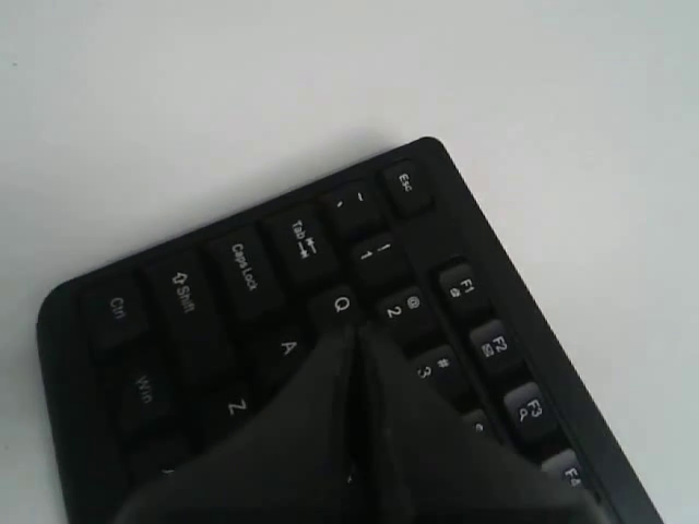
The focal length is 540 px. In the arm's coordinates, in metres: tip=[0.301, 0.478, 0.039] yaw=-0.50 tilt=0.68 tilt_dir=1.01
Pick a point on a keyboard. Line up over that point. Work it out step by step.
Keyboard: pixel (168, 344)
Going straight down, the gripper lands at: (342, 400)
Offset right in the picture: about -0.050 m
Offset up in the picture: about 0.015 m
Picture right, in the arm's axes = (cos(yaw), sin(yaw)) = (cos(-0.50), sin(-0.50)) = (0.878, -0.479)
Picture up, in the arm's axes = (-sin(yaw), cos(yaw)) = (0.479, 0.878)
Move = offset right * picture right + offset up * picture up = -0.050 * (0.878, -0.479) + 0.015 * (0.479, 0.878) = (-0.037, 0.037) m
Goal = tip + move = (0.301, 0.478) + (-0.037, 0.037) = (0.264, 0.515) m
Length of the move = sqrt((-0.037)^2 + 0.037^2) = 0.052 m
Lined up to begin with (within 0.02 m)? 0.052 >= 0.02, so no
